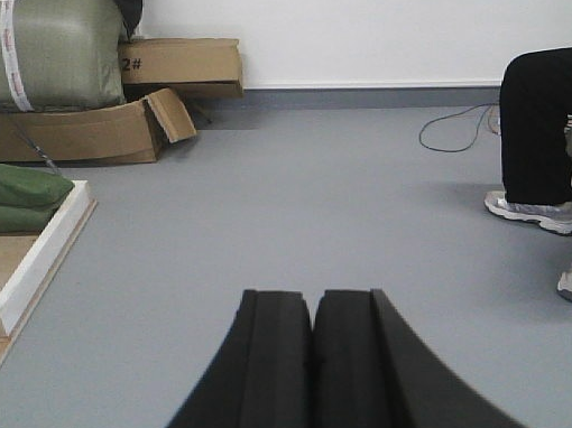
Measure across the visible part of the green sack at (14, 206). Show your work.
Physical size ≈ 20.0 cm
Opposite edges: (14, 166), (14, 231)
Size in pixels = 231 − 166 = 65 px
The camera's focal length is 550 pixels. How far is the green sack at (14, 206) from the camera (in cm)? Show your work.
Distance from the camera = focal length × physical size ÷ size in pixels = 550 × 20.0 ÷ 65 = 169.2 cm
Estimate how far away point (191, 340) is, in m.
1.353
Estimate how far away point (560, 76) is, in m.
1.556
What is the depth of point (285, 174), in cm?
211.1
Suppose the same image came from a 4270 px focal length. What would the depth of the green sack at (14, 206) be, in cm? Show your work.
Distance from the camera = focal length × physical size ÷ size in pixels = 4270 × 20.0 ÷ 65 = 1313.8 cm
